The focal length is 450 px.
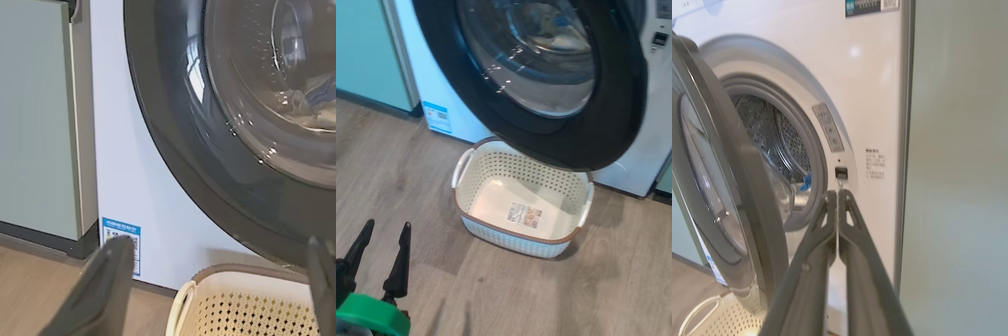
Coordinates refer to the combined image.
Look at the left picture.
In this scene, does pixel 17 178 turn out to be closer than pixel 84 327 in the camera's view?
No

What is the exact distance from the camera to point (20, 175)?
0.750m

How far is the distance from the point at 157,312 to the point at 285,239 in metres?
0.347

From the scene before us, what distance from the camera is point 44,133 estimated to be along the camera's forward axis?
27.08 inches

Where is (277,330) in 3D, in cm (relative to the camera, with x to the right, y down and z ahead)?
(16.7, 25.1, 66.3)

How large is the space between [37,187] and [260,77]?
411mm

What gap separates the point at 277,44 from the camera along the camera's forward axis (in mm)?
514

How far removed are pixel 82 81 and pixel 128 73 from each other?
0.245 feet

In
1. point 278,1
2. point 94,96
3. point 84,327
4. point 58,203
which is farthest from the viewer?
point 58,203

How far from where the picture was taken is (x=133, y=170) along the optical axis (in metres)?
0.665

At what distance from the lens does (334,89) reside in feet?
1.670

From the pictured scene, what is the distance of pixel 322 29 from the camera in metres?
0.492

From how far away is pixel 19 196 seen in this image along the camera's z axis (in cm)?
77.6

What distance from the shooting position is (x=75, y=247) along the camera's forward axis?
819mm

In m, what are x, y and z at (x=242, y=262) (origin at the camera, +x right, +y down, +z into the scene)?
(0.115, 0.147, 0.678)

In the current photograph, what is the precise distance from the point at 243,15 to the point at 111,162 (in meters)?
0.287

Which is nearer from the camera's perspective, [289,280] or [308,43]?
[308,43]

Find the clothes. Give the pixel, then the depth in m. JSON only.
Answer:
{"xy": [334, 100], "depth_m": 0.510}
